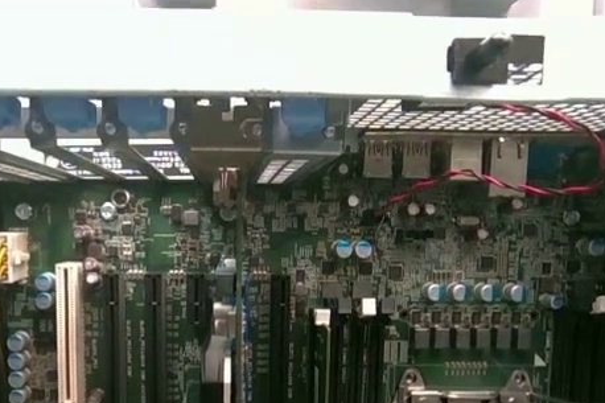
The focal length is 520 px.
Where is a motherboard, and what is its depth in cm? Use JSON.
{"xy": [336, 315], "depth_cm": 24.7}
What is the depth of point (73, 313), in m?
0.245
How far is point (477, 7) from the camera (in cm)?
25.6
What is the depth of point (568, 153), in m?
0.249
